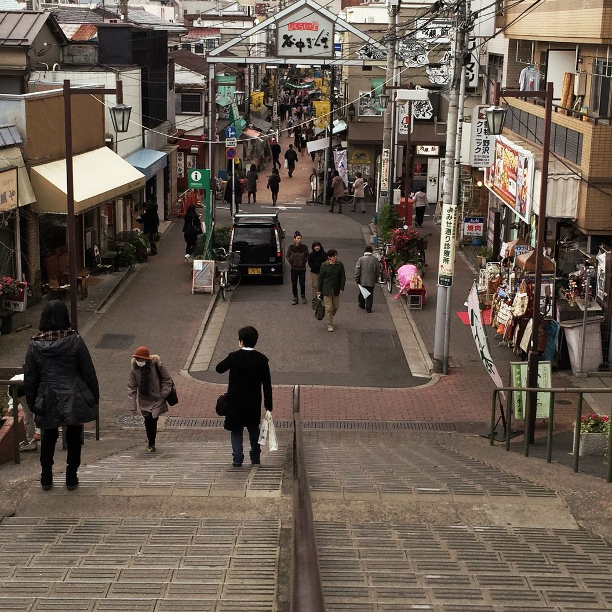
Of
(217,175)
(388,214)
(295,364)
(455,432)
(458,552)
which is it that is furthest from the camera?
(217,175)

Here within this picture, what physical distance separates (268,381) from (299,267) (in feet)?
47.4

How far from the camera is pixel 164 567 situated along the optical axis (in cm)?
602

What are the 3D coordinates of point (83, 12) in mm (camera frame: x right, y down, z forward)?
(-11103, -14629, 49779)

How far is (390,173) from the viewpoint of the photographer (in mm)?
34368

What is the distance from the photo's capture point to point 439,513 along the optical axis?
25.5 feet

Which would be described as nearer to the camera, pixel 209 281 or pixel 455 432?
pixel 455 432

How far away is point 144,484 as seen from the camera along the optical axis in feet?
29.1

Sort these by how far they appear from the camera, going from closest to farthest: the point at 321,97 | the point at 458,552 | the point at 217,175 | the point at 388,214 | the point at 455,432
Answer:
the point at 458,552 < the point at 455,432 < the point at 388,214 < the point at 217,175 < the point at 321,97

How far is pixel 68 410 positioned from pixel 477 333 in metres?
9.26

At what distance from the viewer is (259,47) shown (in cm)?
6270

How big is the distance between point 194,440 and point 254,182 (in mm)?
29730

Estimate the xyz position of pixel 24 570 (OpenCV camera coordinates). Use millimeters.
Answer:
(-1683, 1579, 5989)

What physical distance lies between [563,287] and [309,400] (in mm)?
6024

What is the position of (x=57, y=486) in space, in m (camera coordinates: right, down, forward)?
(-2.14, 1.55, 8.63)

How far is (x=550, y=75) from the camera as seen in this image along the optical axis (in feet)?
84.8

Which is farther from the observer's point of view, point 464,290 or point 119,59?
point 119,59

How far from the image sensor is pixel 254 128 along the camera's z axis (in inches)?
2273

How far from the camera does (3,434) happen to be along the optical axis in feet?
35.0

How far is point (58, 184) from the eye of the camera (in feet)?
74.2

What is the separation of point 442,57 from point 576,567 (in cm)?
3602

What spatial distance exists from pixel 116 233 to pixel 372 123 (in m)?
17.4

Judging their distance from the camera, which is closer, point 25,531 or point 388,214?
point 25,531
